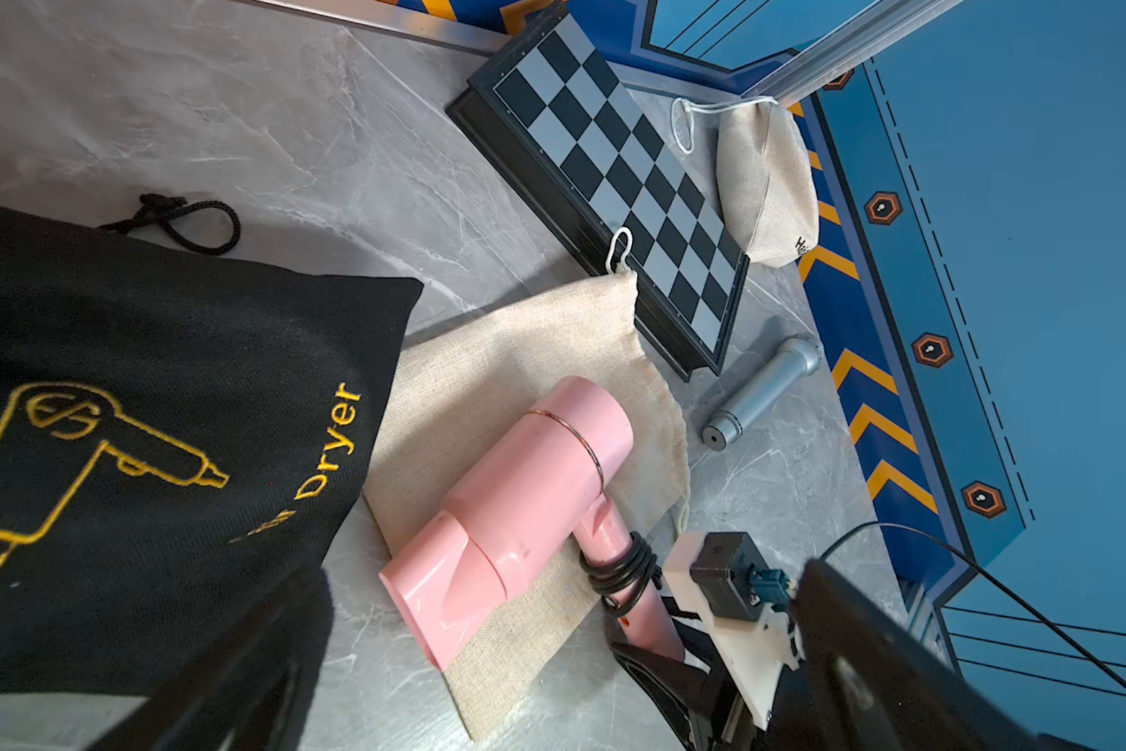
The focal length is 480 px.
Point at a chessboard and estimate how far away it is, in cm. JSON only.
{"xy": [545, 110], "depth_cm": 38.1}
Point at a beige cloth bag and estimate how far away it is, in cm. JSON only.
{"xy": [475, 376], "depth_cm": 32.7}
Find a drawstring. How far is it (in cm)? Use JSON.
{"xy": [162, 208], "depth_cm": 23.6}
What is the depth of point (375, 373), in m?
0.22
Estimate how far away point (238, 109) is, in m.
0.27
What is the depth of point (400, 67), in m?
0.35
